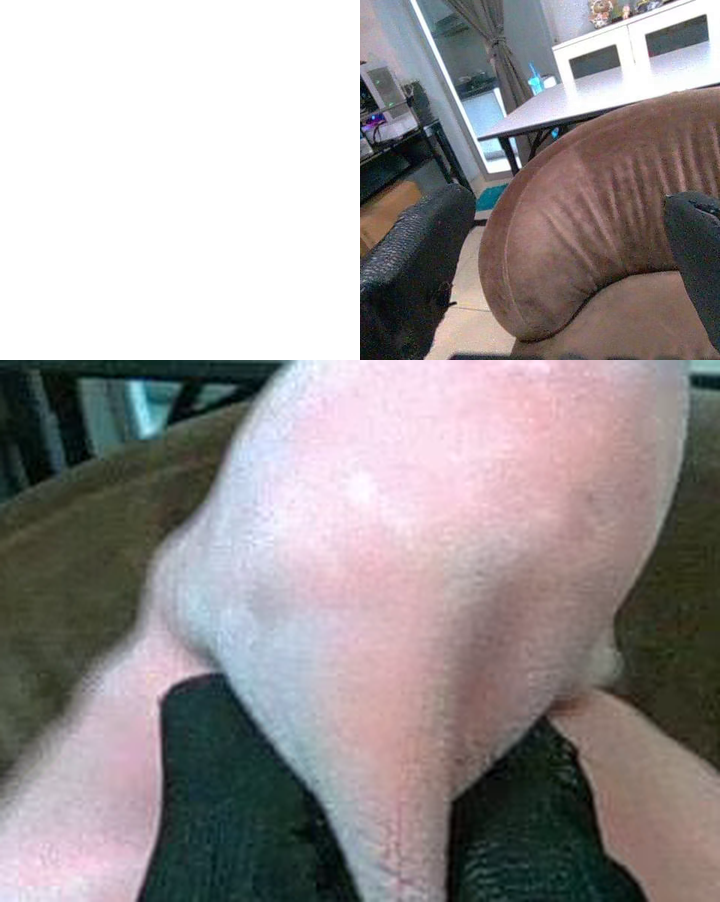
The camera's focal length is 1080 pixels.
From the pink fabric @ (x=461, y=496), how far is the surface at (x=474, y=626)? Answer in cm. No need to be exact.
The estimated distance from the surface at (x=474, y=626) to the pink fabric @ (x=461, y=496) is 1 cm.
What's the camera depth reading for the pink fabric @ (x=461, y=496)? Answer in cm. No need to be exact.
The pink fabric @ (x=461, y=496) is at a depth of 7 cm.
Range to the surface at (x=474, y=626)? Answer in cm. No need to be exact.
In this image, the depth of the surface at (x=474, y=626) is roughly 7 cm.
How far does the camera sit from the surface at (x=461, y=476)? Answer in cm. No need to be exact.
The surface at (x=461, y=476) appears at a camera distance of 8 cm.
